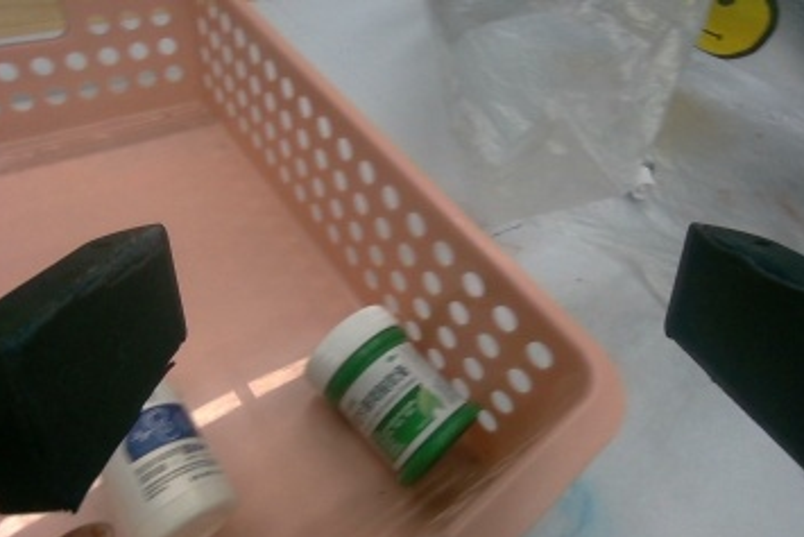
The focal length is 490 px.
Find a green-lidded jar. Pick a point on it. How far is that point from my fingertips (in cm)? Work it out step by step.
Where the fingertips would meet: at (423, 251), depth ≈ 10.8 cm
Green-lidded jar: at (392, 390), depth ≈ 16.4 cm
Forward = object depth − fingertip depth = 16.4 − 10.8 = 5.6 cm
Right of the fingertips ≈ -0.8 cm
Down from the fingertips ≈ 4.4 cm
Distance = √(forward² + right² + down²) = √(5.6² + (-0.8)² + 4.4²) = 7.2 cm
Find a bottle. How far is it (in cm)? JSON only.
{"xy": [164, 465], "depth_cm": 14.3}
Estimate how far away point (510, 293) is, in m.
0.145
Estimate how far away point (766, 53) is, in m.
0.483
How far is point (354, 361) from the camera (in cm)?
16.8
